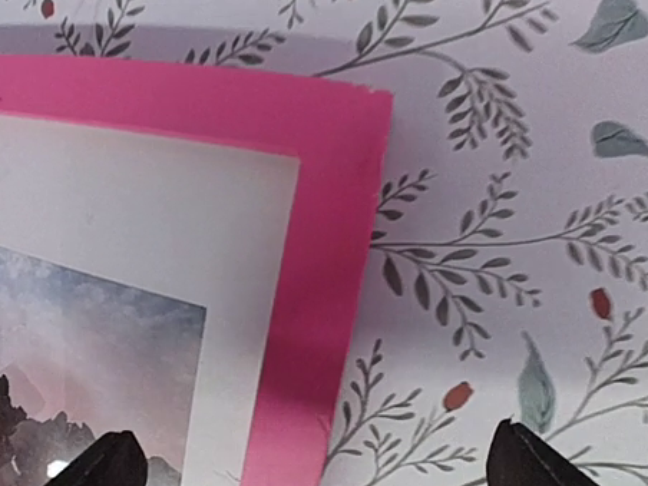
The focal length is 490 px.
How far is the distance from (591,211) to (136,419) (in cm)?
15.5

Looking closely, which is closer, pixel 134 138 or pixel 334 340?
pixel 334 340

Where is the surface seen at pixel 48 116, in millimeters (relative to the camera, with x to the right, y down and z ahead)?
(-88, -39, 135)

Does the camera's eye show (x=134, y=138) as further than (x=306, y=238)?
Yes

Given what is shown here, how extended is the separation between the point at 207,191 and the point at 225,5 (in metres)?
0.06

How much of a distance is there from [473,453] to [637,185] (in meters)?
0.09

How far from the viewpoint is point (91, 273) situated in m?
0.15

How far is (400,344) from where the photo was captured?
13.5 cm

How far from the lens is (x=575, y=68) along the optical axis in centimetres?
12.8

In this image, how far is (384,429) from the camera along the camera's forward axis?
13.6 centimetres

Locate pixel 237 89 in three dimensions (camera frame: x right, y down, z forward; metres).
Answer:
(-0.023, -0.041, 0.124)

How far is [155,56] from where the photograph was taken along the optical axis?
14.4cm

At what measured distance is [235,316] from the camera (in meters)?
0.14

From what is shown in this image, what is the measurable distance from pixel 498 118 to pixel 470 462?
0.10m

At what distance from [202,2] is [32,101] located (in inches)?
2.57

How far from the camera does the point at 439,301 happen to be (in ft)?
0.44

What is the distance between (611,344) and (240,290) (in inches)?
4.43

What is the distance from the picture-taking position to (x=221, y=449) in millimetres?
142

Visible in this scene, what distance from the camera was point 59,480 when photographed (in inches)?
2.81

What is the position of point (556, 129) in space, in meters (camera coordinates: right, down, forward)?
(0.068, -0.032, 0.129)
